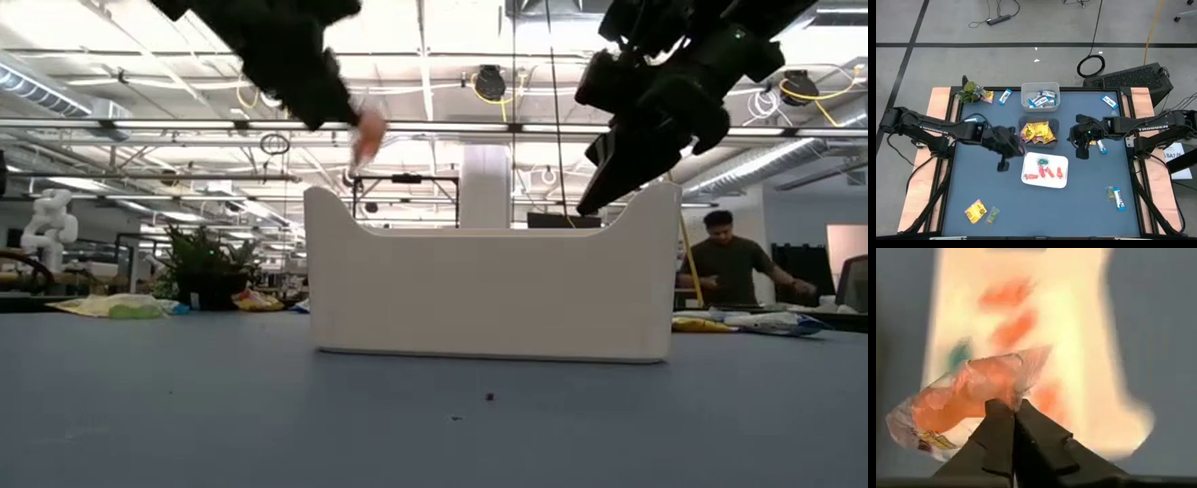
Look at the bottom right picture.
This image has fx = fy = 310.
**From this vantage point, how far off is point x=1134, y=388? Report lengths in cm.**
29.3 cm

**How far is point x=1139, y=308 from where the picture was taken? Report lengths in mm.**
334 mm

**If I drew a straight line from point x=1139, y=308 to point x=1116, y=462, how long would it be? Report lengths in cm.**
16.1 cm

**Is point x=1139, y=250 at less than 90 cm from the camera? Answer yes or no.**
yes

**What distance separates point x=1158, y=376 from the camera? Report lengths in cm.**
30.4 cm

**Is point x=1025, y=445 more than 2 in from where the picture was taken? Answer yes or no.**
yes

